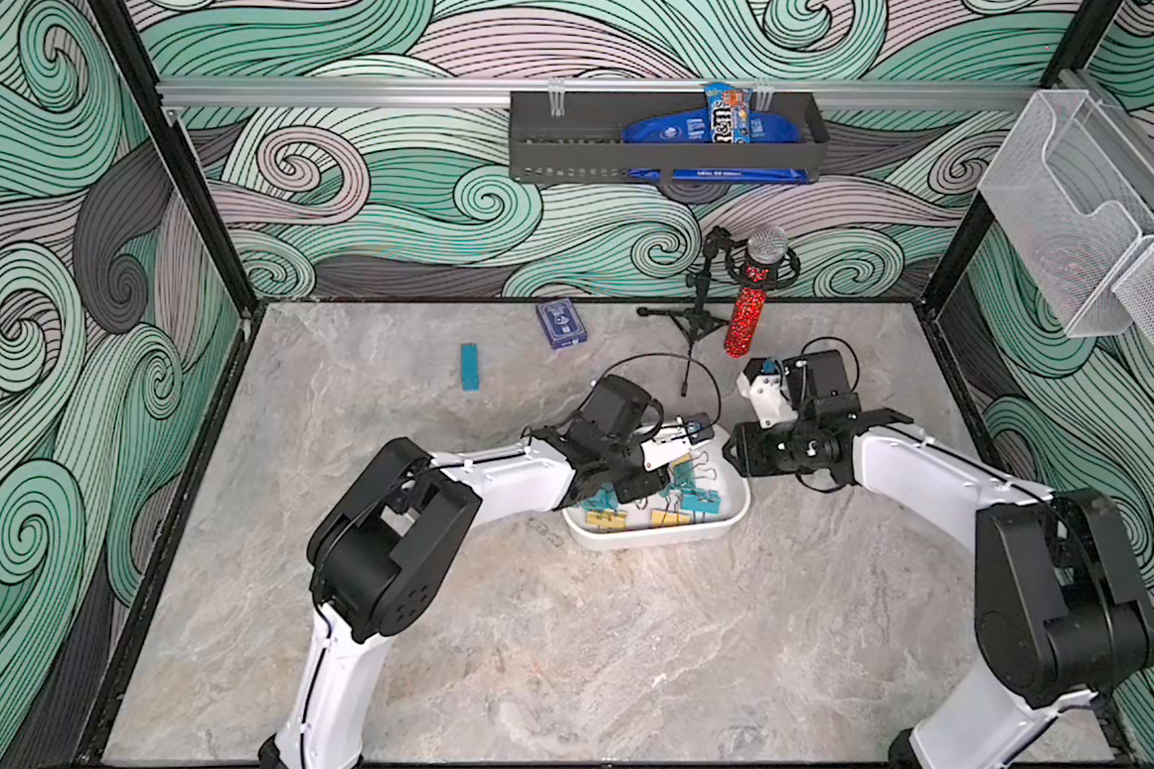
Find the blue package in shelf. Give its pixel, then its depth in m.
(678, 126), 0.949 m
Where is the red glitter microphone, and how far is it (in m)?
(766, 249), 0.924 m
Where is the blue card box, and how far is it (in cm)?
(563, 326), 118.0 cm
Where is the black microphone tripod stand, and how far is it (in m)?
(724, 258), 0.972 m
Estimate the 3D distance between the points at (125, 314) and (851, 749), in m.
1.023
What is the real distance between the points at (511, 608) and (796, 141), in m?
0.699
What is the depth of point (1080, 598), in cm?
49.4
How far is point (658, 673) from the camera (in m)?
0.847
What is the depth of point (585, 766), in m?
0.792
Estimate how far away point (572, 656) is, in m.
0.855
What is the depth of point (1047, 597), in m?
0.474
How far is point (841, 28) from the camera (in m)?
0.923
